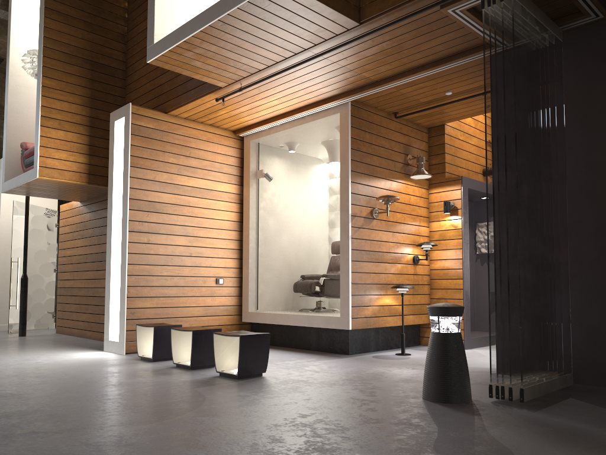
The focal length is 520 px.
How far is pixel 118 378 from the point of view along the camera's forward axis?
463 cm

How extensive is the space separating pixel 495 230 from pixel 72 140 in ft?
19.0

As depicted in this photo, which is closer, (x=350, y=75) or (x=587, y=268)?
(x=587, y=268)

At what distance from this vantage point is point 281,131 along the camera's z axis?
7.12 metres

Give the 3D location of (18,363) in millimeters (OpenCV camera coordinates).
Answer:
(-3019, 1161, 5553)

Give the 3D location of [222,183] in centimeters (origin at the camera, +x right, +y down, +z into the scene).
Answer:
(-113, -99, 741)

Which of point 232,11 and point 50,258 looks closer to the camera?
point 232,11

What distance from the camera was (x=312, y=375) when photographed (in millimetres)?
4844

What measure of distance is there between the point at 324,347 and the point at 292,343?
58 cm

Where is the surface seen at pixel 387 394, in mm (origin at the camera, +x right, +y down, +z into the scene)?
(646, 1067, 3985)

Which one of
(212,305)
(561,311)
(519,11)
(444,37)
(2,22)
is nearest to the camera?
(519,11)

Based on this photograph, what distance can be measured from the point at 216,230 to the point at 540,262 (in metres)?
4.53

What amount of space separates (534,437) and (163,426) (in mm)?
2074

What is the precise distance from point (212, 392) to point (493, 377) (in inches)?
82.2

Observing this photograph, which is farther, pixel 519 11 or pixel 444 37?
pixel 444 37

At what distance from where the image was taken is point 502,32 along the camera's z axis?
3822 millimetres

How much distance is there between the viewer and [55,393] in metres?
3.98

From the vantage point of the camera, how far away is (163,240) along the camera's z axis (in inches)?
264

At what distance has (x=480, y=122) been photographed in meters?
8.04

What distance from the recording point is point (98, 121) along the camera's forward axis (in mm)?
7398

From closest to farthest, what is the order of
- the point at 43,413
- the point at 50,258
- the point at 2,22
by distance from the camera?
the point at 43,413, the point at 2,22, the point at 50,258

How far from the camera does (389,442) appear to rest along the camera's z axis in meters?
2.73

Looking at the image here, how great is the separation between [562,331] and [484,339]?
319cm
